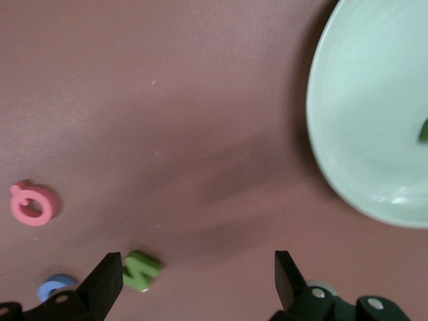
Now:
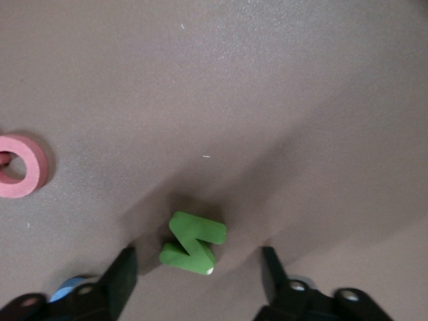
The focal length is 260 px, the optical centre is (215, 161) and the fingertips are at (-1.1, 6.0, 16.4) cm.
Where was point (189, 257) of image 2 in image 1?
[134, 281]
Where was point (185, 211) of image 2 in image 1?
[139, 252]
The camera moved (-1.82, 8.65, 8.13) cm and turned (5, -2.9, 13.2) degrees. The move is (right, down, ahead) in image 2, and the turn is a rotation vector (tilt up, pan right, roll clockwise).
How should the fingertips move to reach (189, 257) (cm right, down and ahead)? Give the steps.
In image 1: (134, 281)
Lens distortion: small
Without the rotation = (134, 281) rotated by (-5, 2.9, -13.2) degrees = (178, 323)
Shift in y = 323 - 257 = 66 px
Pixels from centre = 323 - 161 = 162 px
Depth = (focal length · move down - pixels from centre · move ahead) / shift = (260 · 8.65 - 162 · 8.13) / 66 = (2249 - 1317.06) / 66 = 931.94 / 66 = 14.1 cm
Right of the camera = (x - centre x) · depth / focal length = (189 - 215) · 14.1 / 260 = -1.4 cm
Down from the camera = (y - centre y) · depth / focal length = (257 - 161) · 14.1 / 260 = 5.2 cm
Offset = (right, down, depth) - fingertips = (-1.4, 5.2, 14.1) - (-1.1, 6.0, 16.4) = (-0.3, -0.8, -2.3) cm
Between the fingers? yes
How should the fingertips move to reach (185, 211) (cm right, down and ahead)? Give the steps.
In image 1: (139, 252)
Lens distortion: small
Without the rotation = (139, 252) rotated by (-5, 2.9, -13.2) degrees = (176, 291)
Shift in y = 291 - 211 = 80 px
Pixels from centre = 291 - 161 = 130 px
Depth = (focal length · move down - pixels from centre · move ahead) / shift = (260 · 8.65 - 130 · 8.13) / 80 = (2249 - 1056.9) / 80 = 1192.1 / 80 = 14.9 cm
Right of the camera = (x - centre x) · depth / focal length = (185 - 215) · 14.9 / 260 = -1.7 cm
Down from the camera = (y - centre y) · depth / focal length = (211 - 161) · 14.9 / 260 = 2.9 cm
Offset = (right, down, depth) - fingertips = (-1.7, 2.9, 14.9) - (-1.1, 6.0, 16.4) = (-0.6, -3.1, -1.5) cm
Between the fingers? no
